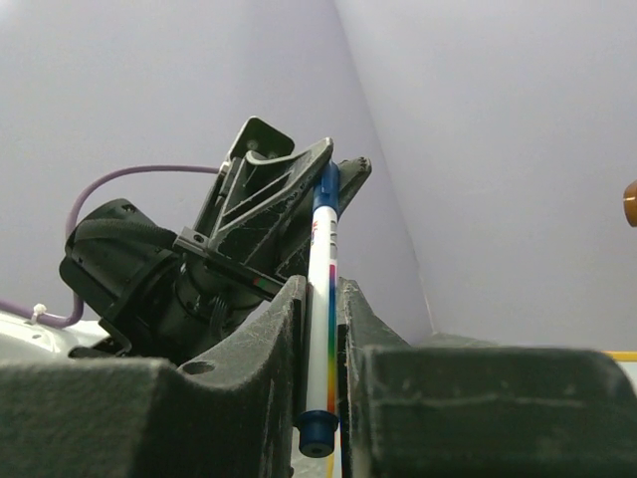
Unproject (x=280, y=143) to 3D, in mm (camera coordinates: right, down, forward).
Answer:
(-29, -74, 336)

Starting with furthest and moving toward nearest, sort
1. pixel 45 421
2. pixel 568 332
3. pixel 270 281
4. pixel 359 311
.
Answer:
1. pixel 568 332
2. pixel 270 281
3. pixel 359 311
4. pixel 45 421

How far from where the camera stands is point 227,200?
24.5cm

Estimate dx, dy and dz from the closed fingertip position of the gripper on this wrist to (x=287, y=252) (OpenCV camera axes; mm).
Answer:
(-19, -11, 83)

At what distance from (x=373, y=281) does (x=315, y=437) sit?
33.95 inches

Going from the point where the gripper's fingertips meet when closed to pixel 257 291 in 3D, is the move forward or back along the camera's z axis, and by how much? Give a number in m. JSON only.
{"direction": "forward", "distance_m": 0.088}

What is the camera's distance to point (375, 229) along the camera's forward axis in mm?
955

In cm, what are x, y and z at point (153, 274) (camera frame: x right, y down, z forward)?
(-11.1, 2.4, 29.8)

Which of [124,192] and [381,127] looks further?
[381,127]

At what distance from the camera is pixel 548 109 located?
0.615 m

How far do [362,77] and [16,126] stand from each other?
64.8cm

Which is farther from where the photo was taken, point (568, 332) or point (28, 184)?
point (568, 332)

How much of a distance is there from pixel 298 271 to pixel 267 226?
0.034m

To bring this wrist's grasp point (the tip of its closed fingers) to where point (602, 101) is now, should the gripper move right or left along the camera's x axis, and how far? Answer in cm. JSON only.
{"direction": "right", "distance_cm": 37.6}

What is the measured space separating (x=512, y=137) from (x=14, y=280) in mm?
785

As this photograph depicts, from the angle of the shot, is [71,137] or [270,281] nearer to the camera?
[270,281]

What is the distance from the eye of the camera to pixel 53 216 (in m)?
0.665

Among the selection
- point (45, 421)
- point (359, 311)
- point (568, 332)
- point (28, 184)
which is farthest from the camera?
point (568, 332)

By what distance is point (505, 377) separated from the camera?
3.3cm

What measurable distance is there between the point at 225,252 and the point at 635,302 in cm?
63.0

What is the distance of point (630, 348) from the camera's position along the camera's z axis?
62.0 cm

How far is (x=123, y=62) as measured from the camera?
72.2cm

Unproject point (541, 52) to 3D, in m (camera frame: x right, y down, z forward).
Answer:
(0.322, -0.269, 0.600)

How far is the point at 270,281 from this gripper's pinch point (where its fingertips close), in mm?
87

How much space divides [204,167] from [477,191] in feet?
1.589

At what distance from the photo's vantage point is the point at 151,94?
0.741 metres

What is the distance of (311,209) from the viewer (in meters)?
0.217
